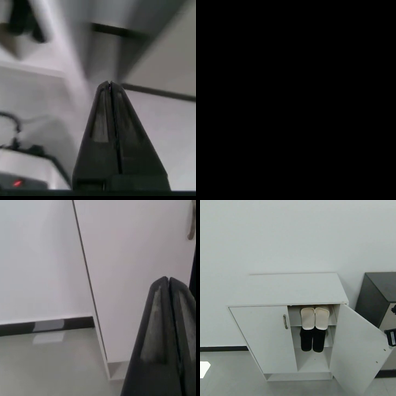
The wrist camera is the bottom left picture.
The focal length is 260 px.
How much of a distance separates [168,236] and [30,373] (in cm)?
78.2

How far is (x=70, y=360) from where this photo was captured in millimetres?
1062

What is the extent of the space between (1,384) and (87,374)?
12.40 inches

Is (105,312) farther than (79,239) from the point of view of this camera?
Yes

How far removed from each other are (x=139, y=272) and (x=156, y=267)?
0.039 m

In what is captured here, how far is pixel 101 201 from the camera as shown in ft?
1.498

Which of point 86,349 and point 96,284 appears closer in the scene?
point 96,284

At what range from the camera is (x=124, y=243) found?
521 millimetres

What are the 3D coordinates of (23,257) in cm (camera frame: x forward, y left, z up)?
(89.6, 23.3, 13.0)

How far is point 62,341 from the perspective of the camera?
44.62 inches

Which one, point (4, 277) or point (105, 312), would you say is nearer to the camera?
point (105, 312)

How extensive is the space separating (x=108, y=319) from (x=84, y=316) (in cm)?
42.3

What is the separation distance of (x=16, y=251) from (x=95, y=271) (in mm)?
404

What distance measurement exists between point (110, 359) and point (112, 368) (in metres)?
0.132

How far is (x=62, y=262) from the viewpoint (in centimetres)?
90.8

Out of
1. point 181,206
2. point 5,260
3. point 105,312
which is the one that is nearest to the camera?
point 181,206

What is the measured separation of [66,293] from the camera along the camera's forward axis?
1.016m

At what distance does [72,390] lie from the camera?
975 millimetres

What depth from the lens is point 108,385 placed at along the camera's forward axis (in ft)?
3.169

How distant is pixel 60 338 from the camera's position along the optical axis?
1.144m

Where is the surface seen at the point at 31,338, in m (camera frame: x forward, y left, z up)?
(1.167, 0.273, -0.168)

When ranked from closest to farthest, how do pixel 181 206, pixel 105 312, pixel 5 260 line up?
pixel 181 206
pixel 105 312
pixel 5 260

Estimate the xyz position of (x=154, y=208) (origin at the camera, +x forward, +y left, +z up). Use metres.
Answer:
(0.467, -0.105, 0.165)
